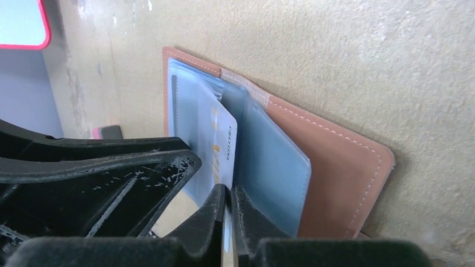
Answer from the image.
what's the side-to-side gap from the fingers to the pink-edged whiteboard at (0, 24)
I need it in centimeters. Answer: Just about 31.1 centimeters left.
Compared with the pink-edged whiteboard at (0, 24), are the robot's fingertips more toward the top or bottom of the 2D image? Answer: The robot's fingertips are nearer the bottom of the 2D image than the pink-edged whiteboard at (0, 24).
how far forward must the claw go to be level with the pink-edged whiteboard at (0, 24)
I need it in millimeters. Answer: The pink-edged whiteboard at (0, 24): 297 millimeters.
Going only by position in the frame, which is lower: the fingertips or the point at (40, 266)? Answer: In the frame, the point at (40, 266) appears lower than the fingertips.
